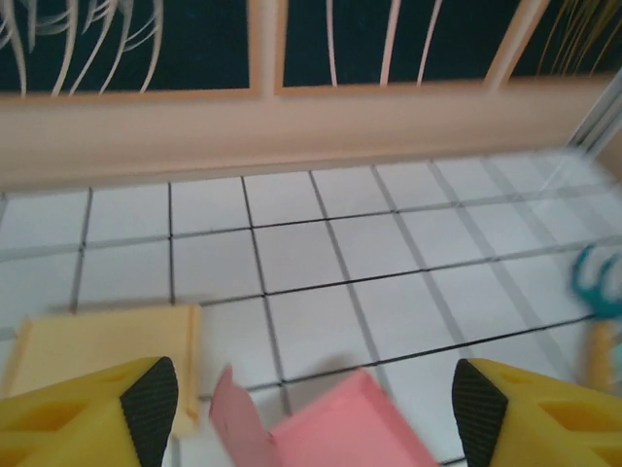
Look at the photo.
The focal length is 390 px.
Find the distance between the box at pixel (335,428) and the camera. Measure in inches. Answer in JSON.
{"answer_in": 13.7}
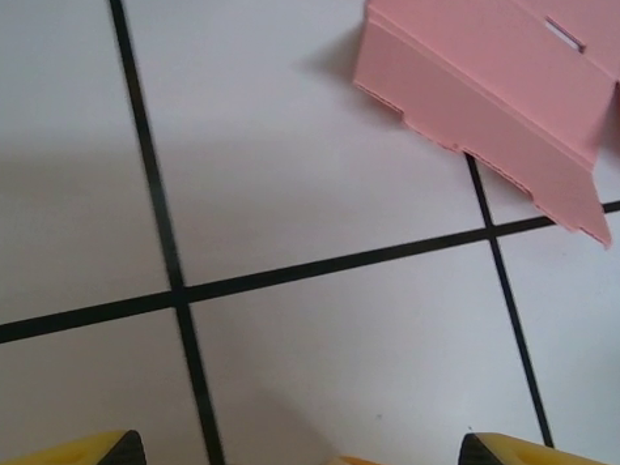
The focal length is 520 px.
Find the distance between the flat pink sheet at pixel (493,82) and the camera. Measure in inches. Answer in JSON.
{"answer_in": 7.1}
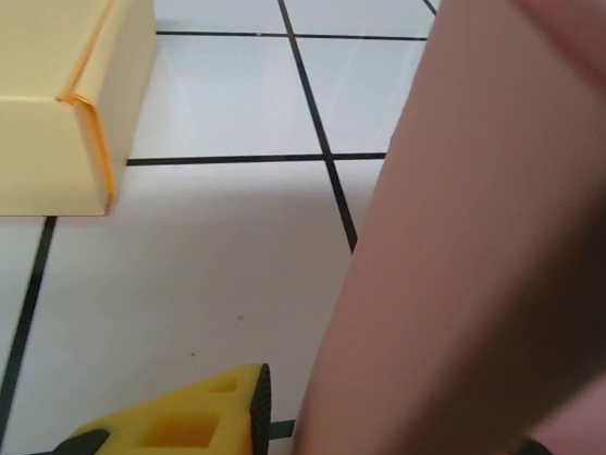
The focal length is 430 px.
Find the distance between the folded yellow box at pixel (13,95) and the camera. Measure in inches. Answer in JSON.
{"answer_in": 4.4}
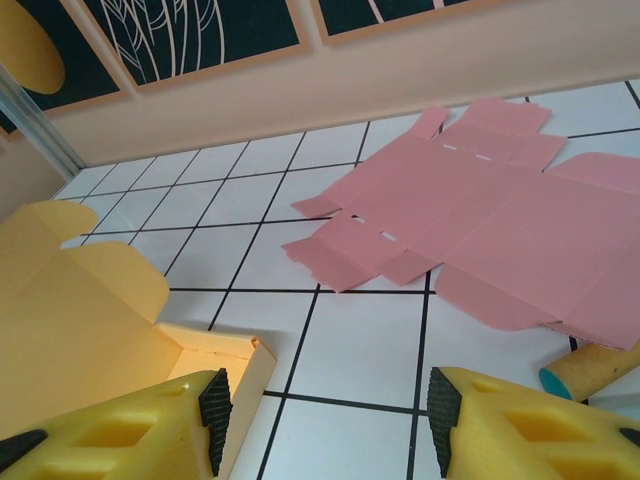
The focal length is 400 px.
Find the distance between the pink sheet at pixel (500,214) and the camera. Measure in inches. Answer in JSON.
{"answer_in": 14.0}
